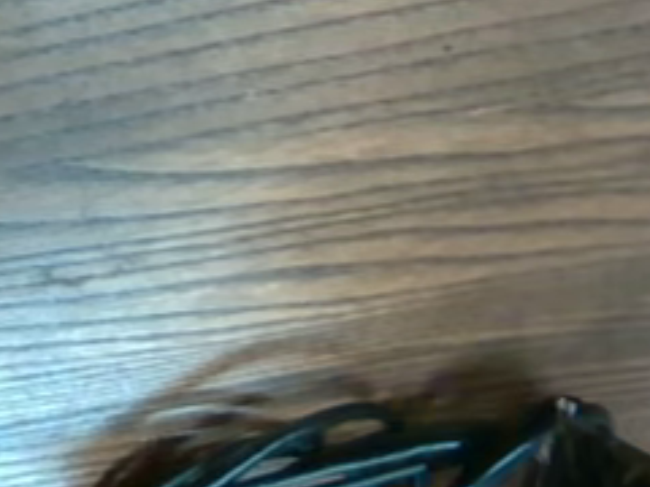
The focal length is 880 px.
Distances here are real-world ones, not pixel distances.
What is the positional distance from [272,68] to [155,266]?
60 millimetres

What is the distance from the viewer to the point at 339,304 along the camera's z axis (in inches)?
10.24

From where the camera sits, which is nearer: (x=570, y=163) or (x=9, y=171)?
(x=9, y=171)

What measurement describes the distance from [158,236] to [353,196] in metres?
0.06

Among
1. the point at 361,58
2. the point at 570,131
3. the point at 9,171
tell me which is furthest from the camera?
the point at 570,131

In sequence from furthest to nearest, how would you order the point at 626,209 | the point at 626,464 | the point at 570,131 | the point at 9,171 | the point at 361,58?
the point at 626,209
the point at 570,131
the point at 361,58
the point at 9,171
the point at 626,464

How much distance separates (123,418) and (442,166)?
4.46 inches

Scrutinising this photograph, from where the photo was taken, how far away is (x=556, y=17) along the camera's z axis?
0.810 feet

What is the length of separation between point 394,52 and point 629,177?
0.291ft

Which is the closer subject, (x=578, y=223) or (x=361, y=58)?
(x=361, y=58)

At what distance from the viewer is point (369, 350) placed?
0.27 m

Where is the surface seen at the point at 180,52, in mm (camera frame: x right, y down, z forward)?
(-35, -46, 209)

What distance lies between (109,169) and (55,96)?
0.078 ft

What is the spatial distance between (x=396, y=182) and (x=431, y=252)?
0.086 feet

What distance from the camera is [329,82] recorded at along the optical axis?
22.9 centimetres

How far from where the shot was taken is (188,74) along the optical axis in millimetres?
213

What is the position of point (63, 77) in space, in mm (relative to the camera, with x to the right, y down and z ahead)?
(-62, -39, 201)

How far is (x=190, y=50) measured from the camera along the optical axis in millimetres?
211

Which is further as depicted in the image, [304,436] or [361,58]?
[304,436]

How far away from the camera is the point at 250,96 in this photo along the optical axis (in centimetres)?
22.2

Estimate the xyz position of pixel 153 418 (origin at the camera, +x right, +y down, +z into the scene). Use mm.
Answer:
(-49, 50, 252)

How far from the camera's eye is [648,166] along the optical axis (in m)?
0.28

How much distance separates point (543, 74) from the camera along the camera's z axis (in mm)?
253
